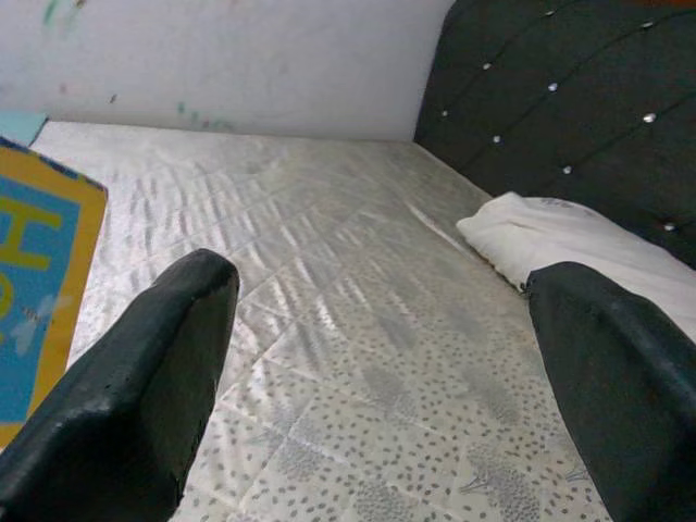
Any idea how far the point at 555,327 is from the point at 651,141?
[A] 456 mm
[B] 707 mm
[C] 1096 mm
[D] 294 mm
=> C
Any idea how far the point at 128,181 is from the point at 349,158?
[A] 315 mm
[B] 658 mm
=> B
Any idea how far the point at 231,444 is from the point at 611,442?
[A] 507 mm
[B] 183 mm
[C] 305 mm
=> A
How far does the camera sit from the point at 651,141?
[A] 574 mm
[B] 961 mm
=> B
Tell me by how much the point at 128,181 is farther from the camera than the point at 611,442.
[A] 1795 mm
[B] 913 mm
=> B
